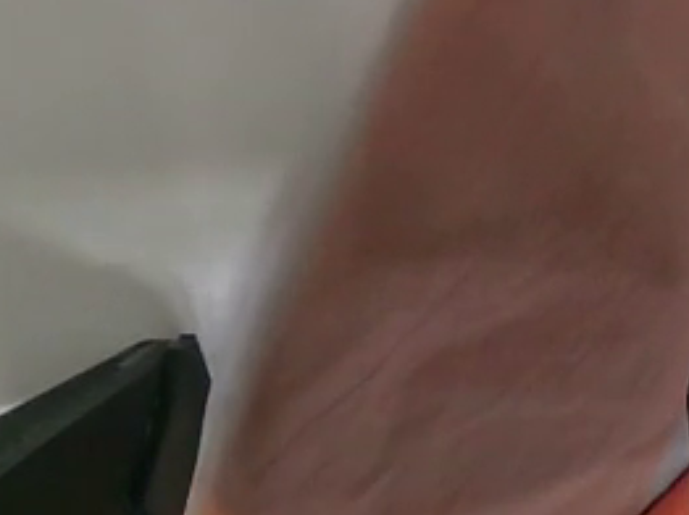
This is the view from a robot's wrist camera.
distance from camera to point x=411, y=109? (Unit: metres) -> roughly 0.140 metres
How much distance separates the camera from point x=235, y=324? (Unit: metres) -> roughly 0.148 metres
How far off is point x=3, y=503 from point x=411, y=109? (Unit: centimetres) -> roughly 7.1 centimetres
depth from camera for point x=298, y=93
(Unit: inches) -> roughly 5.3 inches
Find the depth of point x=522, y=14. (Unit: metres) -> roughly 0.138 metres
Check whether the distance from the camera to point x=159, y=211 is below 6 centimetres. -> no
